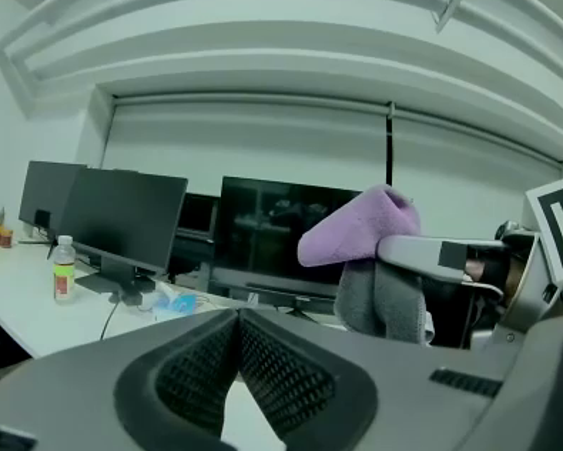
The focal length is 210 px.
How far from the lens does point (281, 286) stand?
72.1cm

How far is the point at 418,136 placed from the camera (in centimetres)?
112.9

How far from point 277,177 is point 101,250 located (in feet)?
2.910

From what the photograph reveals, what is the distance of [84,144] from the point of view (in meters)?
0.946

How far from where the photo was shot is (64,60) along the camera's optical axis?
2.555ft

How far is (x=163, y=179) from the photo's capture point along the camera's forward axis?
0.679 m

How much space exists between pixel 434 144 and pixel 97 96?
2136 mm

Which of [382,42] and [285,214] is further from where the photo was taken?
[382,42]

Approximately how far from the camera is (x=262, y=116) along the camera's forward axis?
1.126 metres

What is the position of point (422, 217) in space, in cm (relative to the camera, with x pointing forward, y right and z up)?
(113.2, 78.2, 3.0)

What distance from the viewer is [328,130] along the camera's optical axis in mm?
1131

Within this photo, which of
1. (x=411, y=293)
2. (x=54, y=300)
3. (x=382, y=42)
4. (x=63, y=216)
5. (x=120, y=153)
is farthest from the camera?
(x=120, y=153)

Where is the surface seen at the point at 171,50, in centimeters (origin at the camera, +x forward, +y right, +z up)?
(91.4, -60.4, 102.7)

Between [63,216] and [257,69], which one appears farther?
[257,69]

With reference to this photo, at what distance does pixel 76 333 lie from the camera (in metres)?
0.384

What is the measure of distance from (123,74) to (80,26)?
0.413 m

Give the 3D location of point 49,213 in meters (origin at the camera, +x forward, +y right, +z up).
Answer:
(0.709, -1.160, 0.031)

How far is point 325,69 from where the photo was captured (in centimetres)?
89.7

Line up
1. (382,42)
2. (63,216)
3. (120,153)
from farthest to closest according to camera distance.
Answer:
(120,153) > (382,42) > (63,216)

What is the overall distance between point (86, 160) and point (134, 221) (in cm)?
87.9

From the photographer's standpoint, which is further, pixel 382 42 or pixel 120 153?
pixel 120 153

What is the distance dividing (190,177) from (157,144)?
326 mm

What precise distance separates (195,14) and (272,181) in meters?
1.020
